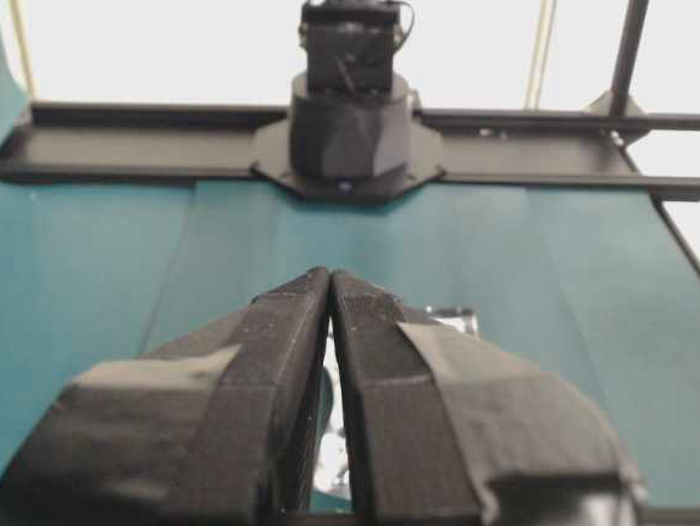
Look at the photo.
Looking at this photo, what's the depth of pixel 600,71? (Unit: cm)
138.6 cm
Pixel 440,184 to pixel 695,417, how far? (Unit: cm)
34.4 cm
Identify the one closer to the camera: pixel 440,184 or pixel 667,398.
pixel 667,398
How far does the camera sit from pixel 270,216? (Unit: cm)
70.1 cm
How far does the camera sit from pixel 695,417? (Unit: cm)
49.8 cm
